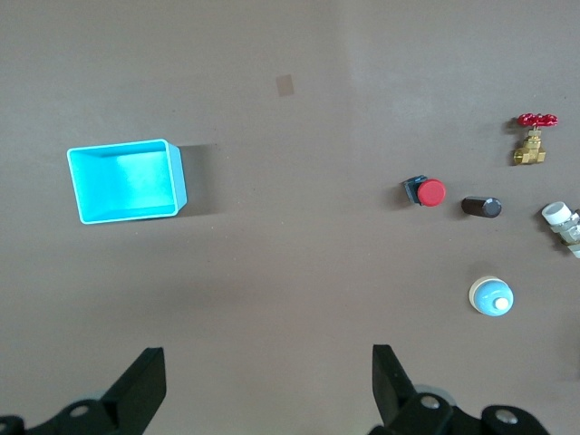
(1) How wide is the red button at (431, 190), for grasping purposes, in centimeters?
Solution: approx. 3.8 cm
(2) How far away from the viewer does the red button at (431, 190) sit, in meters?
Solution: approx. 0.483 m
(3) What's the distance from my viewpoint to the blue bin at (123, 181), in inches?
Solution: approx. 22.1 in
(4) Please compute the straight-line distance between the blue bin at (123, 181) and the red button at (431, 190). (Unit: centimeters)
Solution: approx. 47.0 cm
